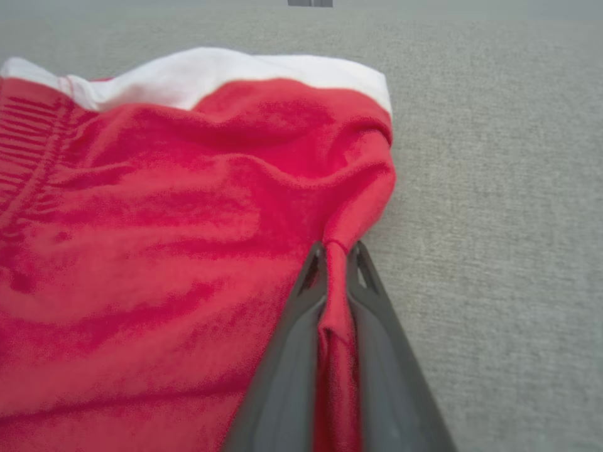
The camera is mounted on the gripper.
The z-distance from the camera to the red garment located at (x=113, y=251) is 11 cm.
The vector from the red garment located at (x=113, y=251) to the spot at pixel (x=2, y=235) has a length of 5 cm.
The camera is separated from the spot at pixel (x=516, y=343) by 9 cm.
